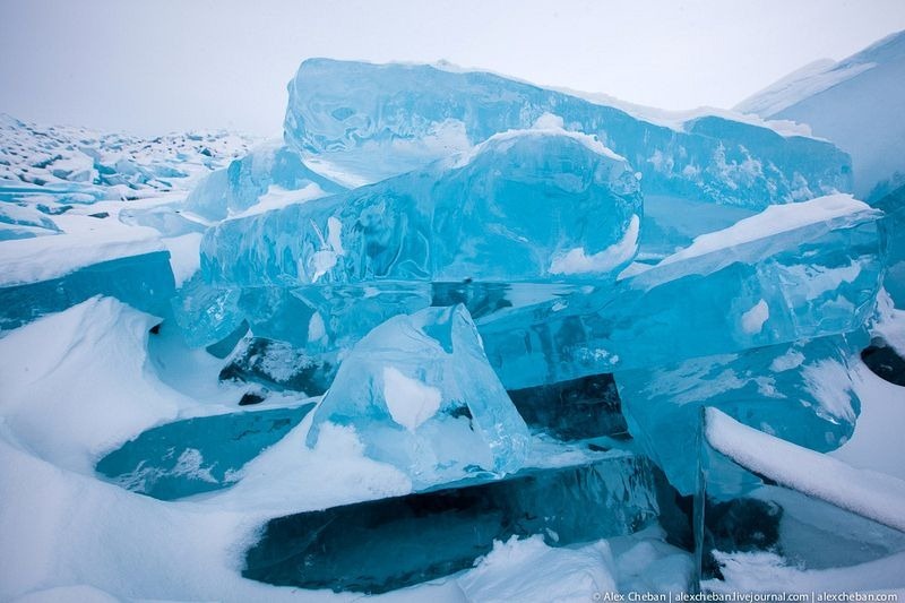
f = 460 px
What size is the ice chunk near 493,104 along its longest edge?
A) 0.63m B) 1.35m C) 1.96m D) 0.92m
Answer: C
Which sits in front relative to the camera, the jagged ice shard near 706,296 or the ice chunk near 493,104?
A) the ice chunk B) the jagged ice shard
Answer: B
